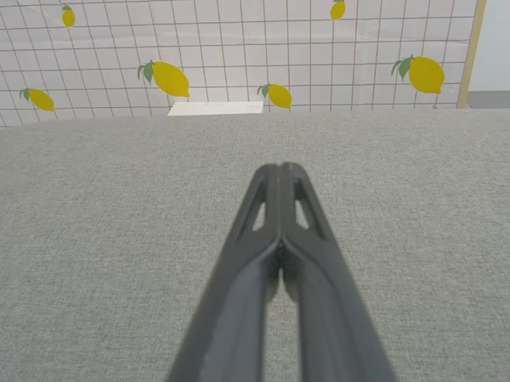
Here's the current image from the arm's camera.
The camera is 21.4 cm above the tabletop.
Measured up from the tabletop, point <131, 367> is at 0.0 cm.
